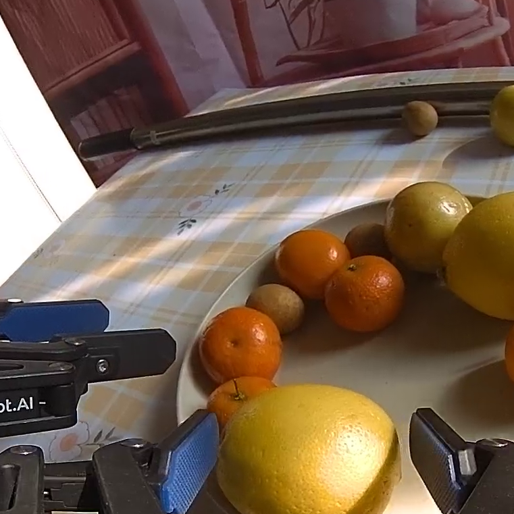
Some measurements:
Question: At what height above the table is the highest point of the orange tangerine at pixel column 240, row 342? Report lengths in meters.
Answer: 0.038 metres

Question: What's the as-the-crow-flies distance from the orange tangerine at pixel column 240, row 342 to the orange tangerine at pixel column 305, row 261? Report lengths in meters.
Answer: 0.057 metres

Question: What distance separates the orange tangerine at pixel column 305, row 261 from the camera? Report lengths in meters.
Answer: 0.252 metres

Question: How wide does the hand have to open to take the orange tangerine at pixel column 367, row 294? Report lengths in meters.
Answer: 0.037 metres

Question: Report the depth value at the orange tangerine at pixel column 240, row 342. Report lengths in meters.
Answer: 0.220 metres

